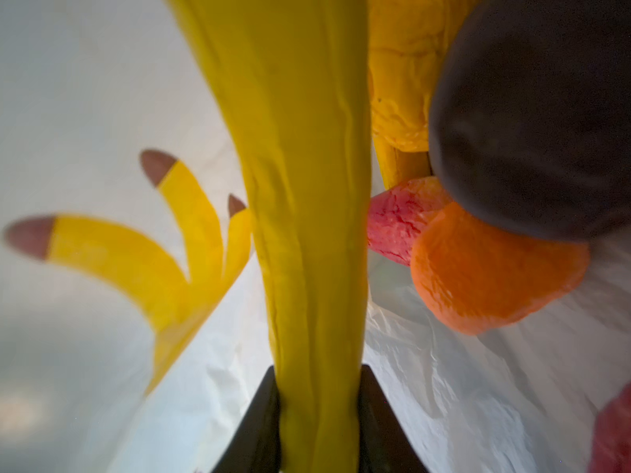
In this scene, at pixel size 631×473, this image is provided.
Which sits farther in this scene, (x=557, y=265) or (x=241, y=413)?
(x=241, y=413)

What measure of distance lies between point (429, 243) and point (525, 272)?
2.8 cm

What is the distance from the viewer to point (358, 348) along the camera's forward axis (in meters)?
0.079

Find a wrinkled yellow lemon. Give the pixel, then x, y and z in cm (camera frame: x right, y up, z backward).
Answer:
(399, 81), at (3.0, 5.3, -9.4)

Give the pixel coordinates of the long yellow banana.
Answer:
[312, 205]

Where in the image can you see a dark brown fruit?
[562, 123]

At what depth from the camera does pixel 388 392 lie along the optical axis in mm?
208

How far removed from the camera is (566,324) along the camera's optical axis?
110 mm

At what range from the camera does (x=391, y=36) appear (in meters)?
0.089

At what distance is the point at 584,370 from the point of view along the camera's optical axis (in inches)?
4.32

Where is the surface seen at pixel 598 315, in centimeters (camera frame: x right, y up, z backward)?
(10.2, -2.7, -9.5)

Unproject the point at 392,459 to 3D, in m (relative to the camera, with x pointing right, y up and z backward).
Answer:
(0.017, -0.045, -0.059)

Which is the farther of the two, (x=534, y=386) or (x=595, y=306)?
(x=534, y=386)

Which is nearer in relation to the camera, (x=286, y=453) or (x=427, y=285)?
(x=286, y=453)

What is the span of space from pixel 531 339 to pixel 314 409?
0.121 m

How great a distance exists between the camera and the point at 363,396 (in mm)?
79

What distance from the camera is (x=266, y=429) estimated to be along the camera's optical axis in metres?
0.068

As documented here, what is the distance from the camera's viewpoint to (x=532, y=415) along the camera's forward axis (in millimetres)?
145

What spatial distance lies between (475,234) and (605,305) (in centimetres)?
5.5

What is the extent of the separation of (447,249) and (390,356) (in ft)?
0.482
